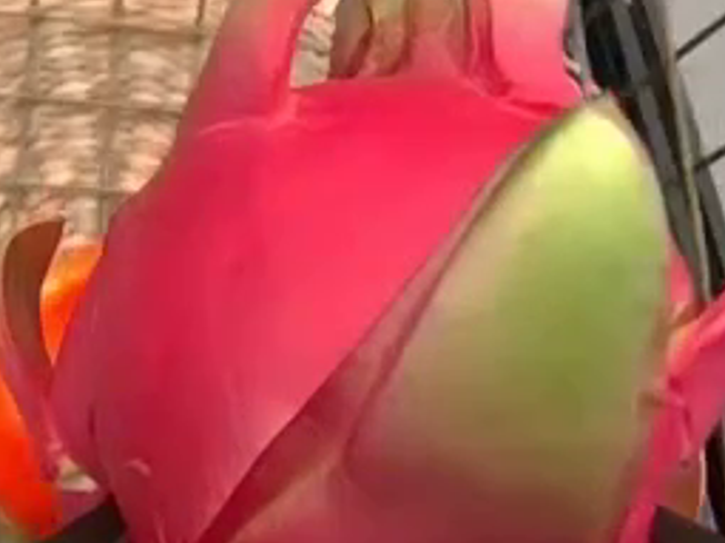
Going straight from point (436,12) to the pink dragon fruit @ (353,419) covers 5.1 cm.
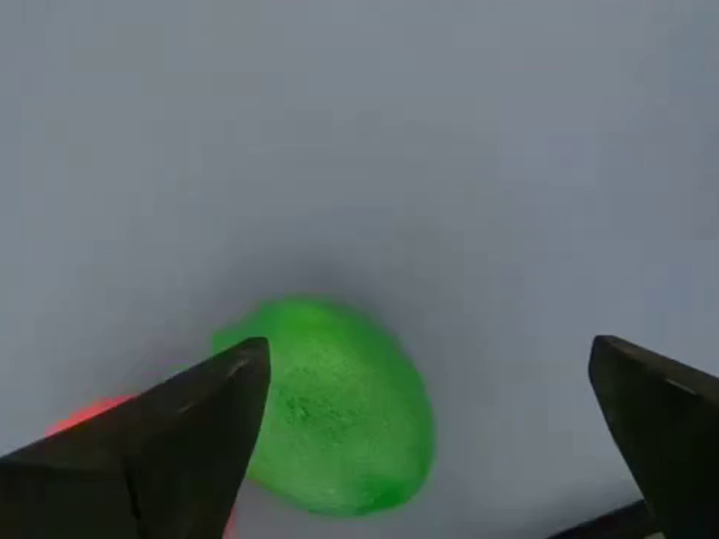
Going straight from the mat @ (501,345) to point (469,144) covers 8.0 cm.
